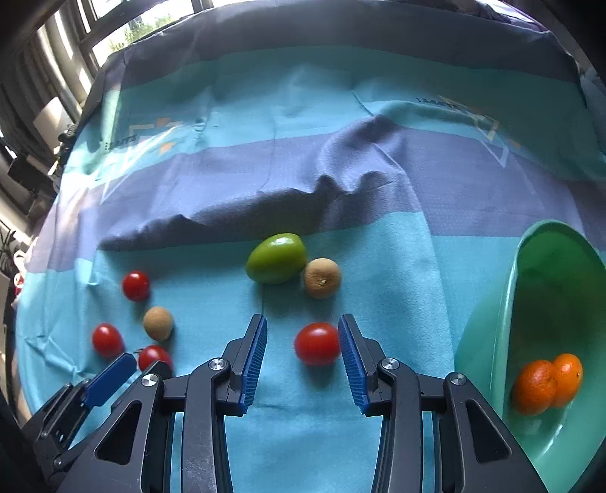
From this photo, how wide is the pale tan round fruit @ (x=322, y=272)? I need it in centimetres. Answer in JSON.
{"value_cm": 2.4}
How long is the green fruit @ (x=280, y=257) at its longest point? I need it in centimetres. Answer in JSON.
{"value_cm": 4.5}
Estimate the distance between the camera and the green fruit @ (x=280, y=257). I need it in centimetres. Answer in JSON.
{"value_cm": 15.4}
Let's figure out how wide the green fruit @ (x=280, y=257) is. I need it in centimetres. Answer in JSON.
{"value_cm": 3.1}
